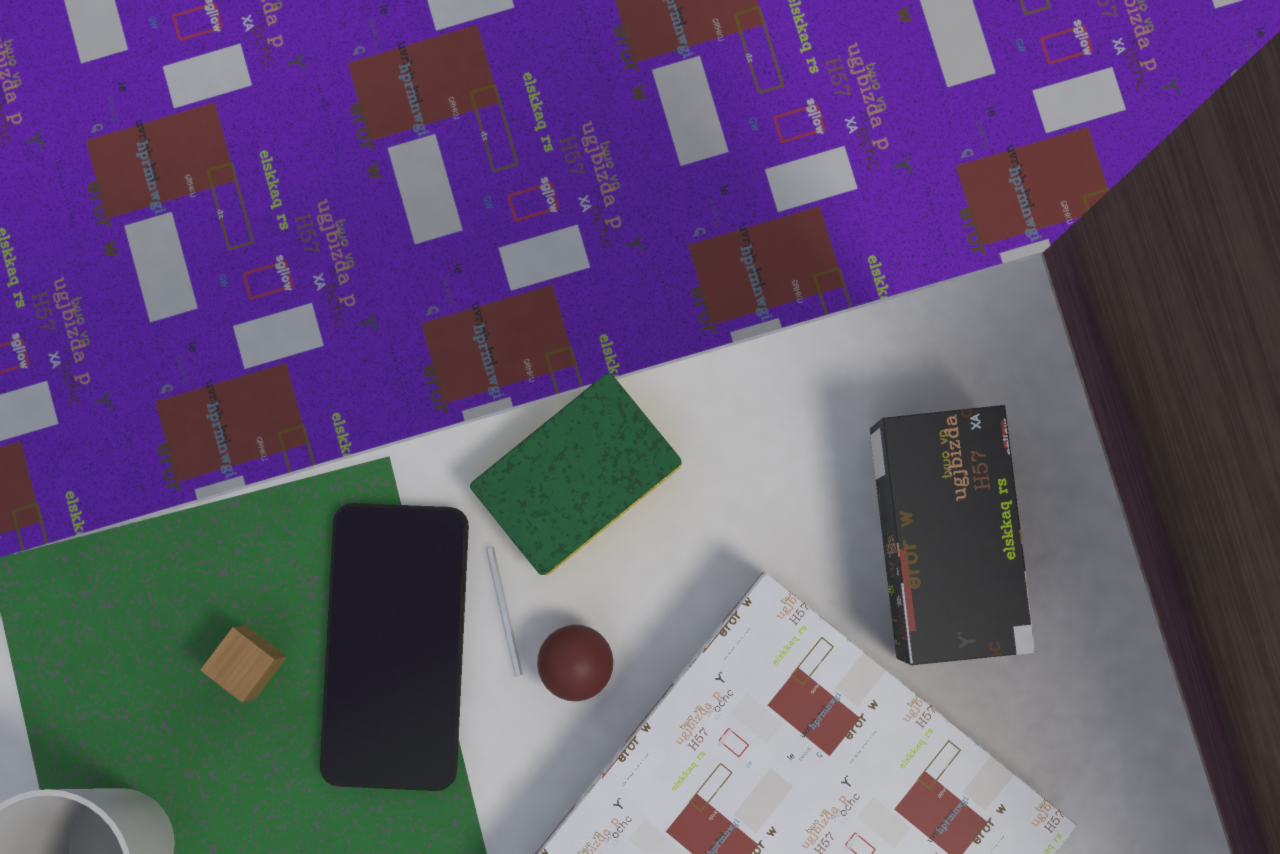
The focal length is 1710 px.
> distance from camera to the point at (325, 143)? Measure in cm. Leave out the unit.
175.3
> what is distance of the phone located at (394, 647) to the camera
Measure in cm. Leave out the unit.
97.7
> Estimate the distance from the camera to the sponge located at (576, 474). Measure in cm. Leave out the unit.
96.2
